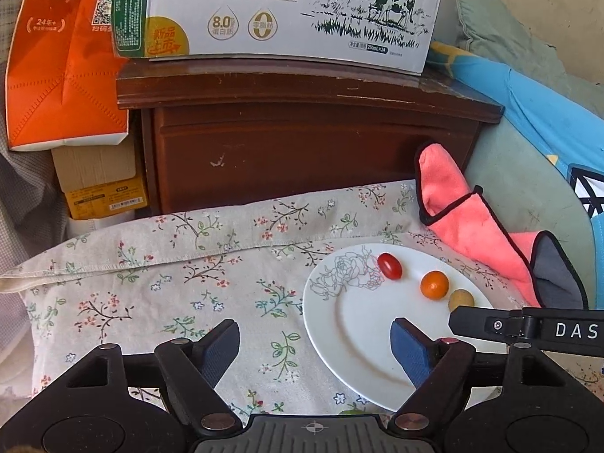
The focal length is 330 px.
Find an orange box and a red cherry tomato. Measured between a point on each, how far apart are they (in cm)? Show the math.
Orange box: pixel (62, 70), depth ≈ 25.8 cm
Red cherry tomato: pixel (389, 266), depth ≈ 33.0 cm
Gap across the image ≈ 43.0 cm
Depth gap = 33.0 − 25.8 = 7.2 cm
Total distance = √(gap across the image² + depth gap²) = √(43.0² + 7.2²) = 43.6 cm
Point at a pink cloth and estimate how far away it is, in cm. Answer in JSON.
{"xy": [471, 223], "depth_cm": 41.6}
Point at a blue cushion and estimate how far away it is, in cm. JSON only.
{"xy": [582, 152], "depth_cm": 30.5}
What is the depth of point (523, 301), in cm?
36.0
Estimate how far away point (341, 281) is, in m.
0.32
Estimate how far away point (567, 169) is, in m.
0.33
